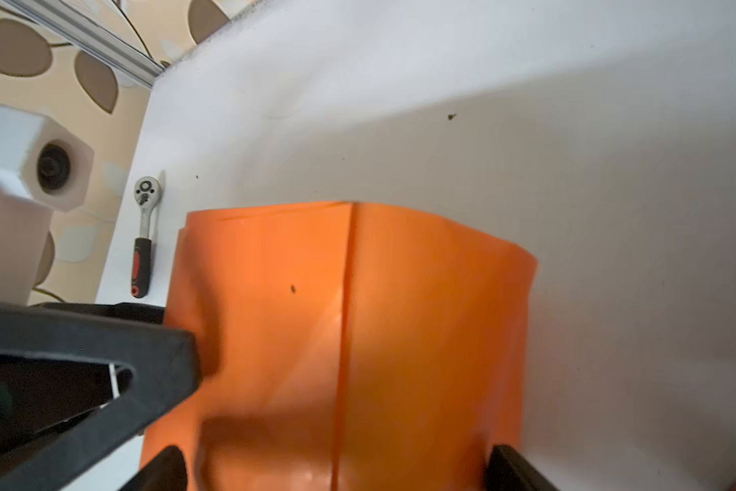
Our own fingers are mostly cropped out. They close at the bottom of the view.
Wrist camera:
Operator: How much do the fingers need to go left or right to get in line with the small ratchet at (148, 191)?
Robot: 23.1 cm left
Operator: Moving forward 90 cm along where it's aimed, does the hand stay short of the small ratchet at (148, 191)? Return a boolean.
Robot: false
